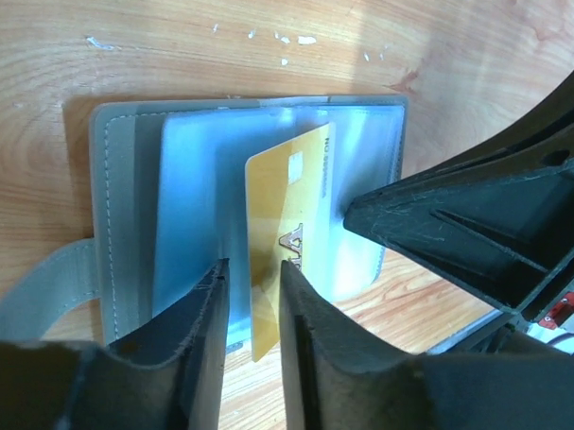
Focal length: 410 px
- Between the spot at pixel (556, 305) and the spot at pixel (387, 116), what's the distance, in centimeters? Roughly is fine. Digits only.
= 10
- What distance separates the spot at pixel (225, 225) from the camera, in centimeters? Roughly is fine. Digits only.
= 14
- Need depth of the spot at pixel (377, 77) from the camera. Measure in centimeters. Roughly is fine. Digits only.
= 19
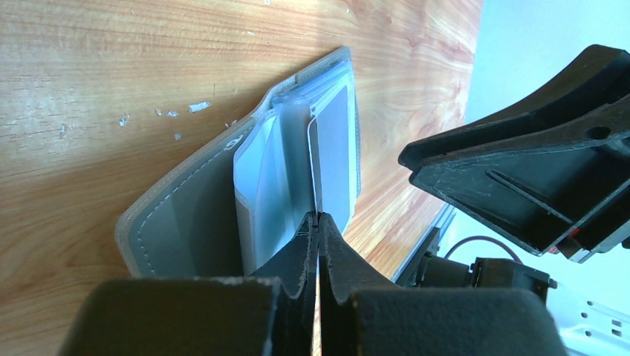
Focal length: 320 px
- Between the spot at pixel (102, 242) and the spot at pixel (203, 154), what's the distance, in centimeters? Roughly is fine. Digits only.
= 4
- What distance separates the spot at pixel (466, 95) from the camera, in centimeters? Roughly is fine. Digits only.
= 56
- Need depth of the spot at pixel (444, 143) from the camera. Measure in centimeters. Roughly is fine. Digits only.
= 17
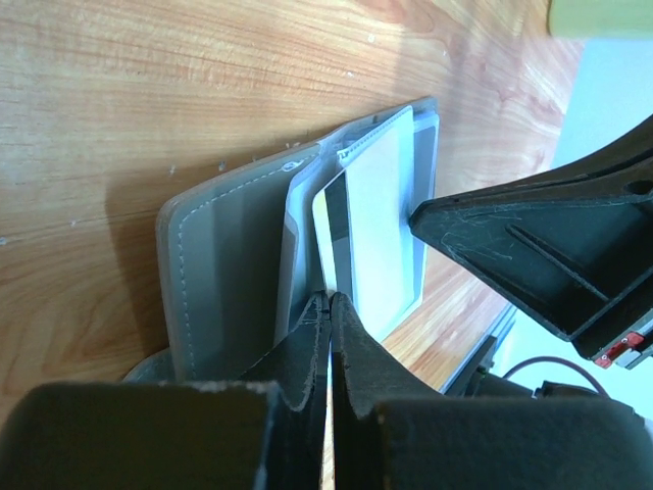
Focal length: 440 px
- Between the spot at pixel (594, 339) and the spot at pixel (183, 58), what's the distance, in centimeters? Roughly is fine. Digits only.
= 17
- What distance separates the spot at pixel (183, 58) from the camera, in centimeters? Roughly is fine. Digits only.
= 9
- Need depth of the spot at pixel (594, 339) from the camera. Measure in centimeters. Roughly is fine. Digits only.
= 17
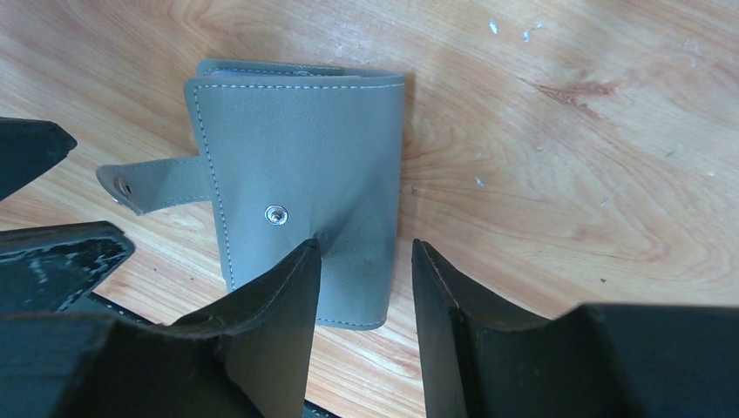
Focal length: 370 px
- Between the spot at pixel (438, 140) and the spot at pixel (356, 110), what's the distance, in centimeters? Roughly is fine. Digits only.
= 4
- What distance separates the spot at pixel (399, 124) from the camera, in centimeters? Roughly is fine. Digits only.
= 13
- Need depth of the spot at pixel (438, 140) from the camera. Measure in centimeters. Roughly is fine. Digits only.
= 14
